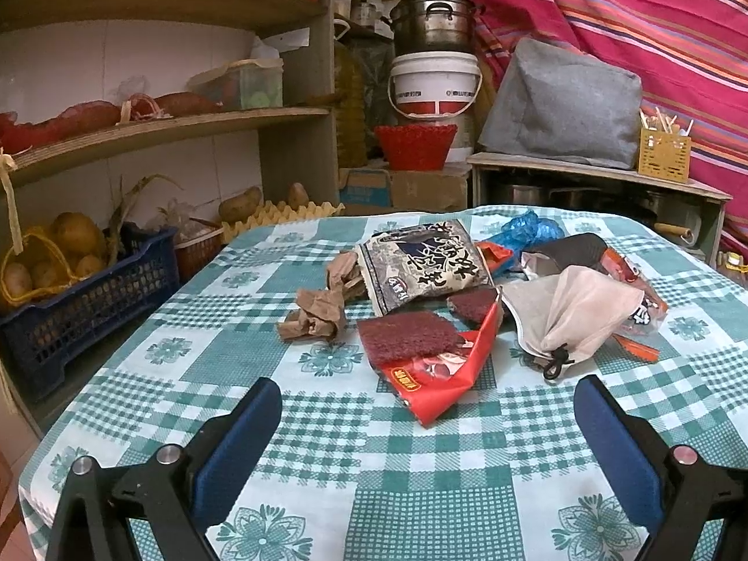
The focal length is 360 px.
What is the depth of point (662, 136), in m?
0.741
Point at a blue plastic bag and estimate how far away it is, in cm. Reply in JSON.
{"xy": [527, 227], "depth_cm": 38.7}
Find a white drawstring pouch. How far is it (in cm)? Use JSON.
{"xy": [570, 317], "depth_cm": 22.9}
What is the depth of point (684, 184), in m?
0.750
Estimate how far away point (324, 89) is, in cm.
79.6
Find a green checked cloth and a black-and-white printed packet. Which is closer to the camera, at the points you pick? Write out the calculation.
Green checked cloth: pixel (425, 537), depth ≈ 13.0 cm
Black-and-white printed packet: pixel (425, 265), depth ≈ 33.1 cm
Compare the depths: 13.0 < 33.1
Answer: green checked cloth
